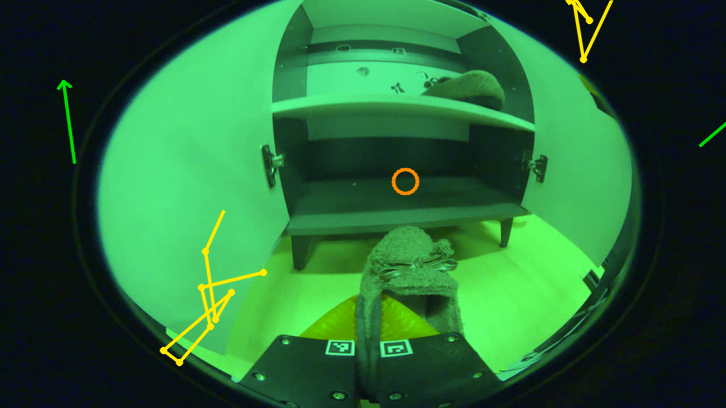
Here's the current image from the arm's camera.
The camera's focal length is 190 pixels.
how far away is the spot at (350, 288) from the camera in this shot about 28.0 centimetres
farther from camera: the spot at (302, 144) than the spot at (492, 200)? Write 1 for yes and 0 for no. 1
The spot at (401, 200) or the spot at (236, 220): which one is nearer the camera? the spot at (236, 220)
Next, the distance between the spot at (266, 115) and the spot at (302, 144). about 18.6 centimetres
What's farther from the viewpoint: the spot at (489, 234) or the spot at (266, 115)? the spot at (489, 234)
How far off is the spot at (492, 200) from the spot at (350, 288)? about 34.1 centimetres
